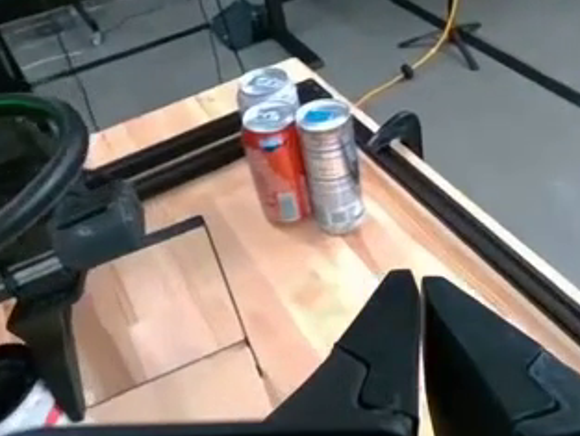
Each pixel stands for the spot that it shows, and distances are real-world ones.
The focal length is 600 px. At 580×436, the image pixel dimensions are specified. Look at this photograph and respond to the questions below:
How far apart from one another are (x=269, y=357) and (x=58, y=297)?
286mm

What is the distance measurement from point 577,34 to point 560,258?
1.405 m

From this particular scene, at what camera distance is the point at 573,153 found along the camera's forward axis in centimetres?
192.6

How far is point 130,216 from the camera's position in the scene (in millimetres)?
273

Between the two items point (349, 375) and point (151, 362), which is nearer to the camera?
point (349, 375)

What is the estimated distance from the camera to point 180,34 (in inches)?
122.05

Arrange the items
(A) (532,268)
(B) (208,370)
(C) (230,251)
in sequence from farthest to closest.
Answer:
(C) (230,251) → (A) (532,268) → (B) (208,370)

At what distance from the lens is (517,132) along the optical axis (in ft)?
6.778

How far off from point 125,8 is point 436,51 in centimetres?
184.2

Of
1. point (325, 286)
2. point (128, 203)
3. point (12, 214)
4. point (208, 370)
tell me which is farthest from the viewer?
point (325, 286)

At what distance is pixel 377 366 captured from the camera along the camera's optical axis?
0.069 m

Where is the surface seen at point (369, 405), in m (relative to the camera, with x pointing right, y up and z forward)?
(0.008, -0.019, 0.061)

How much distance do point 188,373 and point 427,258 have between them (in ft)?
0.814

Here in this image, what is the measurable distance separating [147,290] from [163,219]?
0.340ft

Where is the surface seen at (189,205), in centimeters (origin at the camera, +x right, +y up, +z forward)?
(-11.3, 1.6, 71.7)

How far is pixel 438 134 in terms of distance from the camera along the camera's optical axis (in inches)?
84.21

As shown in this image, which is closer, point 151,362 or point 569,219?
point 151,362

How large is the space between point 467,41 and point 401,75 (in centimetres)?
41.3

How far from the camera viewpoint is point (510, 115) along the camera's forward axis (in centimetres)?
214.0

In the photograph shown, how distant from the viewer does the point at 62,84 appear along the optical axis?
2889mm

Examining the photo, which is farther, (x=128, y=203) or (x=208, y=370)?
(x=208, y=370)

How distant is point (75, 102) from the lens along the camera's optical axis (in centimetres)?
274.3

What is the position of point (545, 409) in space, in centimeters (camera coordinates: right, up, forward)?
(2.6, -1.9, 5.8)
